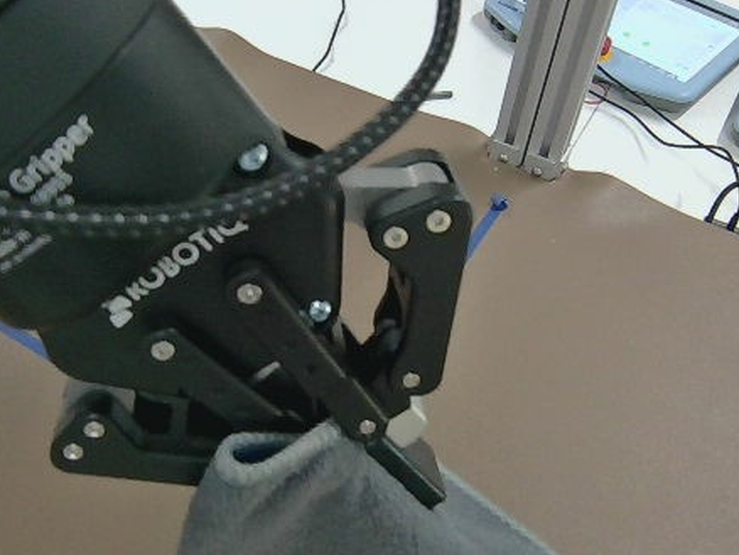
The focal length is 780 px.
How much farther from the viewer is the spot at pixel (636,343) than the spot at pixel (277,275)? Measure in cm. 45.3
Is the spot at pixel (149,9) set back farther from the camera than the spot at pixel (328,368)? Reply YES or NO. NO
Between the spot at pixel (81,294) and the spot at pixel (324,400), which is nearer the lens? spot at pixel (81,294)
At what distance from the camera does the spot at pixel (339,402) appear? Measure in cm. 17.7
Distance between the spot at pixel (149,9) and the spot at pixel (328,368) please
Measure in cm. 8.2
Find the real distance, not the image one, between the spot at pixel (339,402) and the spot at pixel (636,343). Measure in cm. 48.1
